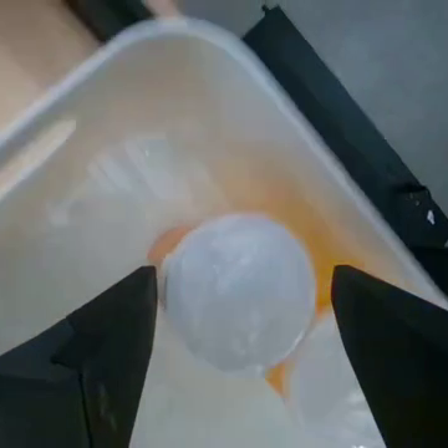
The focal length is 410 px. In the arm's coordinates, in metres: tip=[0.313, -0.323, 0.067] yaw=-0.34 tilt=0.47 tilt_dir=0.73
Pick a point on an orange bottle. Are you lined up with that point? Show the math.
Orange bottle: at (240, 291)
Spot straight below the gripper: (243, 294)
Offset right in the picture ≈ -0.003 m
Offset up in the picture ≈ 0.002 m
Picture right, in the arm's axes = (cos(yaw), sin(yaw)) = (cos(-0.34), sin(-0.34)) = (0.943, -0.333)
Picture up, in the arm's axes = (-sin(yaw), cos(yaw)) = (0.333, 0.943)
Move = offset right × picture right + offset up × picture up = -0.003 × (0.943, -0.333) + 0.002 × (0.333, 0.943) = (-0.002, 0.003) m
Goal = tip + move = (0.313, -0.323) + (-0.002, 0.003) = (0.311, -0.320) m
Distance to move = √((-0.002)² + 0.003²) = 0.004 m
Lined up (within 0.02 m)? 0.004 < 0.02, so yes
